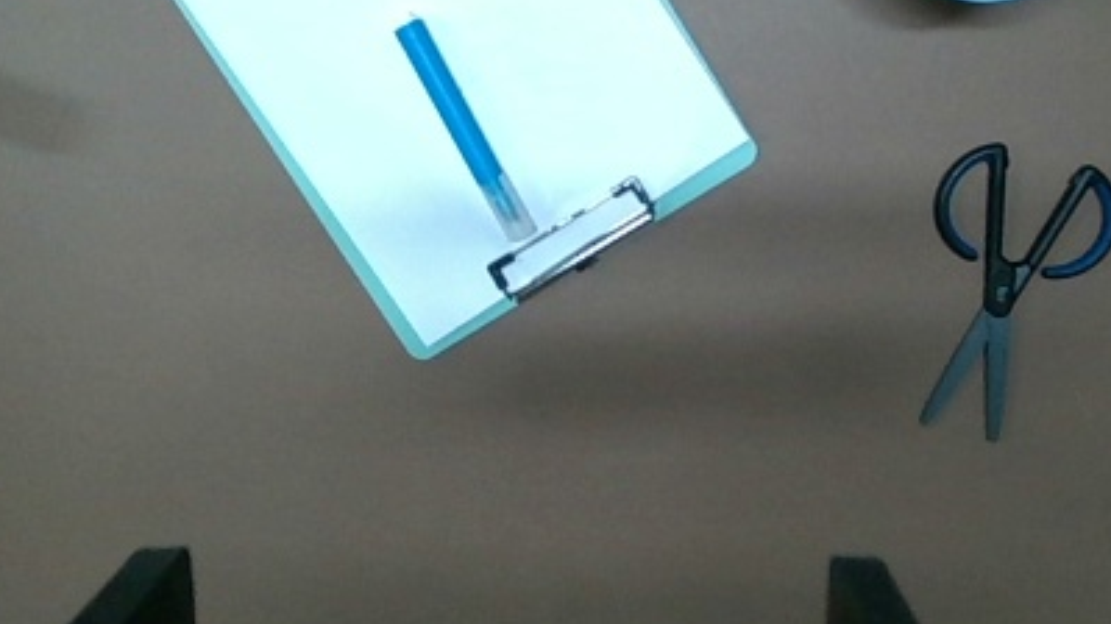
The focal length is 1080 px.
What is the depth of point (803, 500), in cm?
60.8
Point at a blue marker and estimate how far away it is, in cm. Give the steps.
Position in the image: (413, 34)
Opposite edges: (406, 23), (524, 238)
Span in the image = √((524 - 406)² + (238 - 23)²) = 245 px
Physical span ≈ 13.0 cm
Distance = focal length × physical span / span in the image = 1080 × 13.0 / 245 = 57.3 cm
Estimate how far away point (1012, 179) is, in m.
0.574
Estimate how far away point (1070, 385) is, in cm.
59.1
